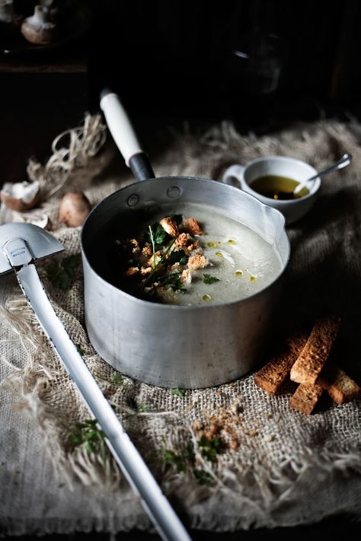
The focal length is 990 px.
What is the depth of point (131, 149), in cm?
93.6
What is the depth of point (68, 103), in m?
1.02
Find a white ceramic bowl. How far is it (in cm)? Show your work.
Position in the image: (281, 170)
Edge pixels: (228, 167), (317, 195)
Size in pixels = √((317 - 228)² + (195 - 167)²) = 93 px
Physical size ≈ 9.5 cm
Depth = focal length × physical size / size in pixels = 990 × 9.5 / 93 = 101.1 cm
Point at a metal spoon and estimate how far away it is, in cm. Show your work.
Position in the image: (324, 172)
Edge pixels: (292, 192), (351, 156)
Size in pixels = √((351 - 292)² + (192 - 156)²) = 69 px
Physical size ≈ 7.1 cm
Depth = focal length × physical size / size in pixels = 990 × 7.1 / 69 = 101.9 cm
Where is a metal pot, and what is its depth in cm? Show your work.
Position in the image: (172, 326)
Edge pixels: (115, 95), (199, 385)
Size in pixels = √((199 - 115)² + (385 - 95)²) = 302 px
Physical size ≈ 24.7 cm
Depth = focal length × physical size / size in pixels = 990 × 24.7 / 302 = 81.0 cm
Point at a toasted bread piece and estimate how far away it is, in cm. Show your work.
Position in the image: (315, 351)
Edge pixels: (299, 383), (333, 316)
Size in pixels = √((333 - 299)² + (383 - 316)²) = 75 px
Physical size ≈ 6.2 cm
Depth = focal length × physical size / size in pixels = 990 × 6.2 / 75 = 81.8 cm
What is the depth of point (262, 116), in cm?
116.0
